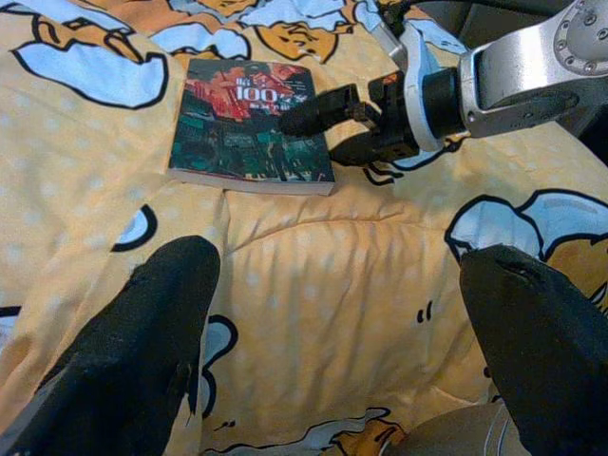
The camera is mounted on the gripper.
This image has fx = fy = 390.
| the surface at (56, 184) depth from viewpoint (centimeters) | 27.4 |
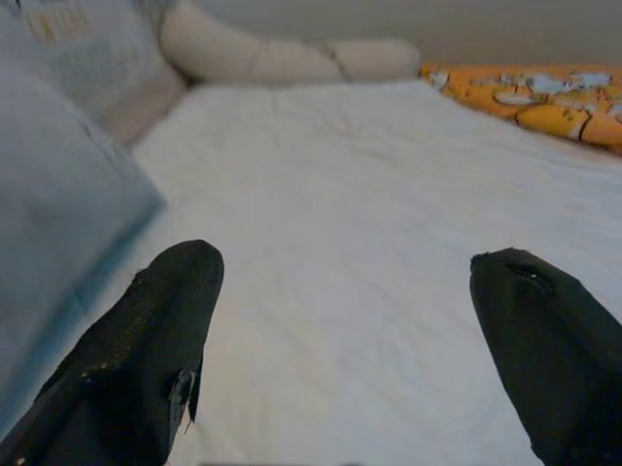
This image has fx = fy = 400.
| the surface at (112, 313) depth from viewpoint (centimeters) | 6.7 |
